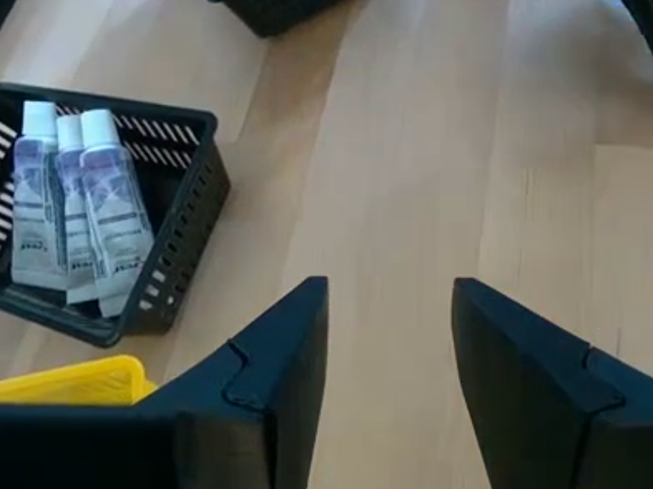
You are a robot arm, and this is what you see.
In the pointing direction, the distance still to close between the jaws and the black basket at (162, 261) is 0.115 m.
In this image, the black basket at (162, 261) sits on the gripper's left.
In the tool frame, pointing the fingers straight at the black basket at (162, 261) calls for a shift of 0.088 m left and 0.047 m down.
